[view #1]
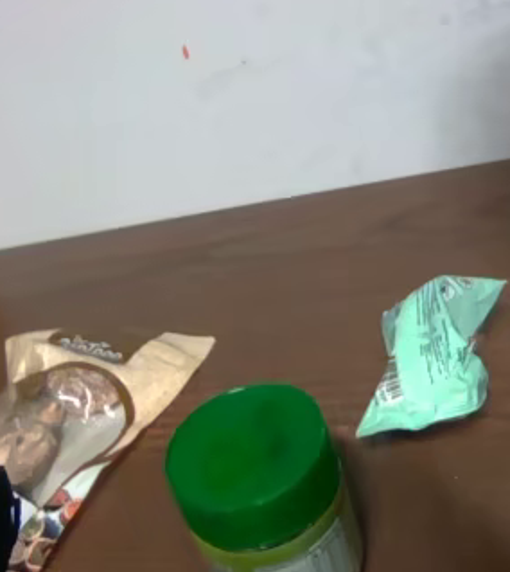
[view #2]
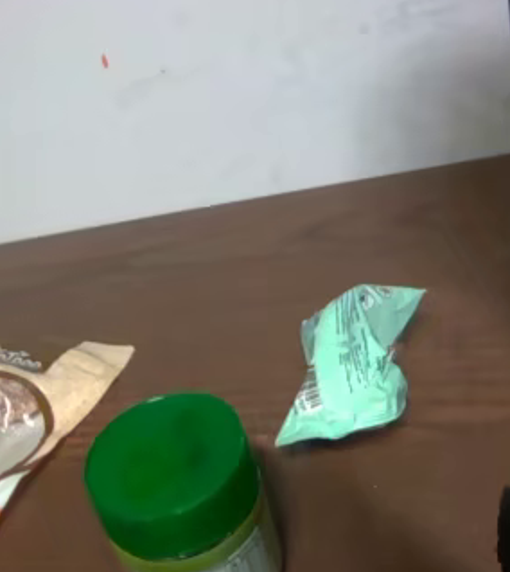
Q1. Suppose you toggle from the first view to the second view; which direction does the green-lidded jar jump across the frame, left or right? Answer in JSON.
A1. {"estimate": "left"}

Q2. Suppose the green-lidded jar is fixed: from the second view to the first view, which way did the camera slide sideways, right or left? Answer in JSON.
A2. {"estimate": "left"}

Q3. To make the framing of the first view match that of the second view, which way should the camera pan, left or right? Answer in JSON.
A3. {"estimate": "right"}

